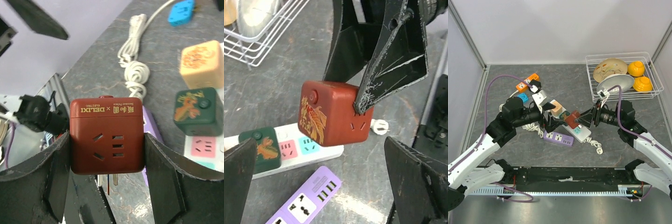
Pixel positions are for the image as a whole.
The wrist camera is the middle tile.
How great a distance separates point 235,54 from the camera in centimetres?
50.3

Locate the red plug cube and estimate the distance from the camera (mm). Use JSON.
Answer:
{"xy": [333, 113], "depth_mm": 195}

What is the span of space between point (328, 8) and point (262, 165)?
0.511m

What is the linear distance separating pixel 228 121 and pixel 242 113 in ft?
0.104

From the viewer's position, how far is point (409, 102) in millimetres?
534

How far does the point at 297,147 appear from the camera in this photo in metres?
0.395

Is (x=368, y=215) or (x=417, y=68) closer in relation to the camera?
(x=417, y=68)

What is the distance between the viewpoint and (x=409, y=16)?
0.189m

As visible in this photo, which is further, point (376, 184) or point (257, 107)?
point (257, 107)

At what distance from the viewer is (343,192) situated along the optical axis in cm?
40.2

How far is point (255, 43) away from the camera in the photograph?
52.7 centimetres

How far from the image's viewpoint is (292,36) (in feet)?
1.858

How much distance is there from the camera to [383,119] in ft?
1.630

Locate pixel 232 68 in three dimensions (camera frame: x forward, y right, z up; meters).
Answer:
(0.486, -0.235, 0.100)

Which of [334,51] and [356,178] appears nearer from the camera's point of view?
[334,51]

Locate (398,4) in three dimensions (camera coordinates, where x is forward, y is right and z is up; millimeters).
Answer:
(181, 50, 86)

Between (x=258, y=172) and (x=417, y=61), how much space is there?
0.268 metres

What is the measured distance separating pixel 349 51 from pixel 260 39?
0.364 meters
